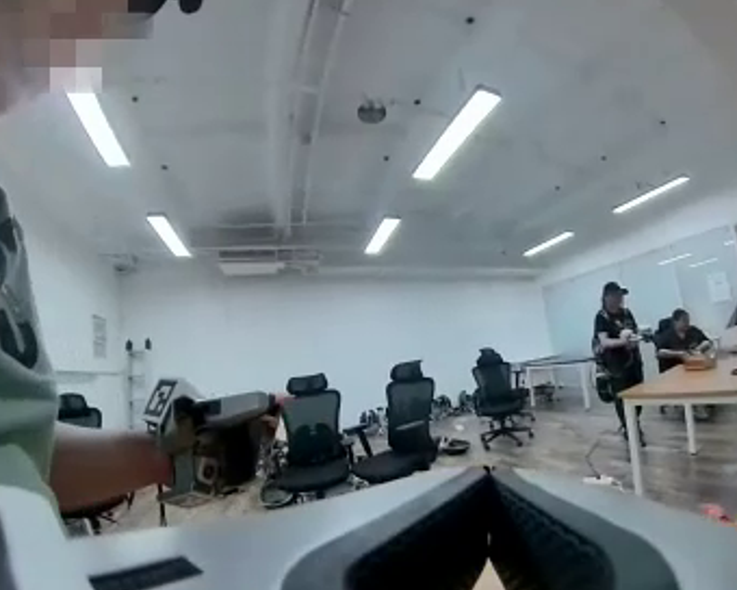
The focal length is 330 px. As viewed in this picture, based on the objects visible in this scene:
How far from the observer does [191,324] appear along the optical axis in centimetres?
574.4

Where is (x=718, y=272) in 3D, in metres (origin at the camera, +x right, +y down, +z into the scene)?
(4.920, -0.441, 2.918)

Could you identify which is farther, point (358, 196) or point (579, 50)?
point (358, 196)

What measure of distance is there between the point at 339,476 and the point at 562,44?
4.183 meters

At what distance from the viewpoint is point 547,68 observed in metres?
2.569

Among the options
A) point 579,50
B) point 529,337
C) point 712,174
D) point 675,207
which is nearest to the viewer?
point 579,50

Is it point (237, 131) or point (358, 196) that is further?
point (358, 196)

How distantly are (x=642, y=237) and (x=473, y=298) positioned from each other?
3.465 metres

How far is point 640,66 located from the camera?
2206mm

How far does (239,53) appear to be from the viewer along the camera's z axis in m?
2.423

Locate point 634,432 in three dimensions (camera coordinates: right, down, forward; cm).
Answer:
(151.6, 84.3, 139.7)

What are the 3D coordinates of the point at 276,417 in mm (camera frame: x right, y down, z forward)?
(-122, 151, 418)

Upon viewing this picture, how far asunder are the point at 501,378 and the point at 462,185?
3.047m

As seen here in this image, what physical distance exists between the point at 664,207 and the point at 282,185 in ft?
19.070

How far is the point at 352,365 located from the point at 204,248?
299.6cm

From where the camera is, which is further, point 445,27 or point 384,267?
point 384,267

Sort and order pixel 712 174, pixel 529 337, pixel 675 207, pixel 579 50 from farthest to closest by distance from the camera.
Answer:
1. pixel 529 337
2. pixel 675 207
3. pixel 712 174
4. pixel 579 50

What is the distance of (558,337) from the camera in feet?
19.283

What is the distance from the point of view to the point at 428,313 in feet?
20.339

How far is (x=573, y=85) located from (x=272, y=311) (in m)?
5.543

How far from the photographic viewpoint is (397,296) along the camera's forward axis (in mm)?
6219

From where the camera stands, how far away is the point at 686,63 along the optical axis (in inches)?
76.10

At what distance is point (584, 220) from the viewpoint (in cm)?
543.8
